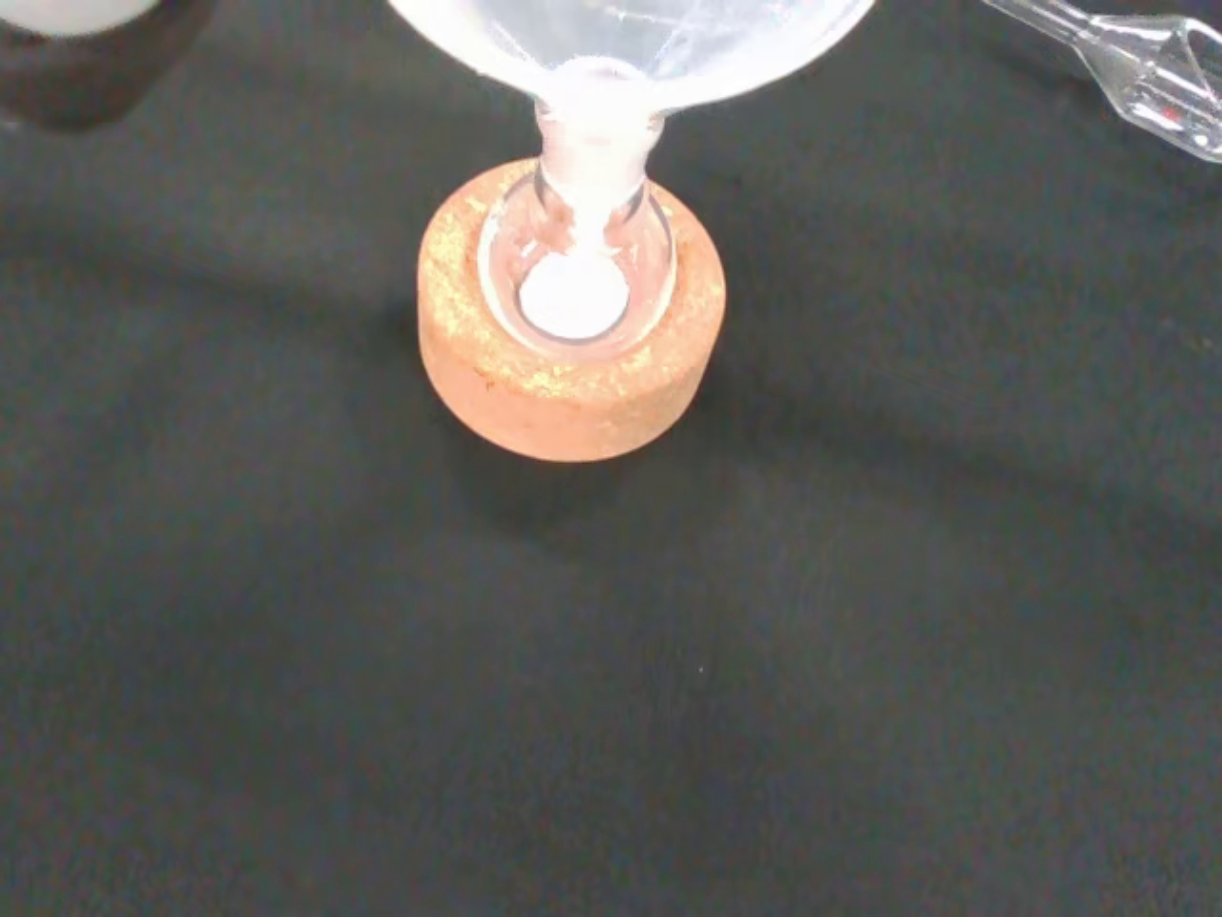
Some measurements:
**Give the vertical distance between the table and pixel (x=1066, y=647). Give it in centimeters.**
Its height is 0.0 cm.

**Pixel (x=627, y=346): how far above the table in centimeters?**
Its height is 2.8 cm.

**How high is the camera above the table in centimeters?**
It's 26.3 cm up.

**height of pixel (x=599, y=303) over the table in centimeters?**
It's 3.0 cm up.

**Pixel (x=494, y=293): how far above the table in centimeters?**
It's 3.0 cm up.

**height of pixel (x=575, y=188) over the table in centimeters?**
It's 6.9 cm up.

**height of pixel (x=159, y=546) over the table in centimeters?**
It's 0.0 cm up.

